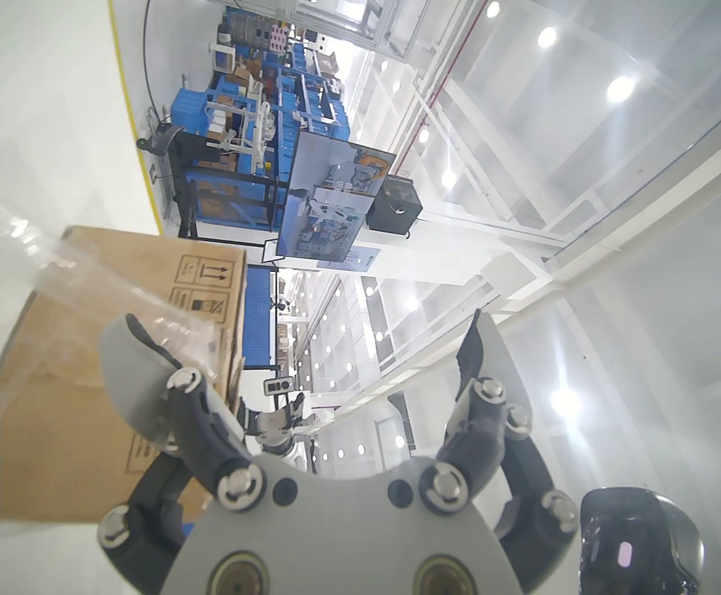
In terms of depth, which comes first from the camera: the surface at 328,237 or the surface at 345,376?
A. the surface at 328,237 B. the surface at 345,376
=> A
Find how much deeper the surface at 346,417 is than the surface at 367,307 in this image.
A. 1.18 meters B. 2.10 meters C. 0.66 meters D. 3.74 meters
=> A
Say the depth of the surface at 550,260.
A. 1.32 meters B. 2.40 meters C. 4.37 meters D. 0.72 meters
=> C
Could you estimate how far the surface at 166,513 is from the camera?
A. 0.07 meters B. 0.04 meters C. 0.02 meters
=> A
How far back from the lens is the surface at 241,219?
A. 1.82 meters B. 3.15 meters C. 1.05 meters
=> B
Measure how far the surface at 550,260 and the surface at 241,219 are from each other.
A. 7.90 meters B. 4.80 meters
=> B
How far are the surface at 166,513 and the surface at 328,237 from each other?
A. 2.91 meters B. 4.43 meters
=> A
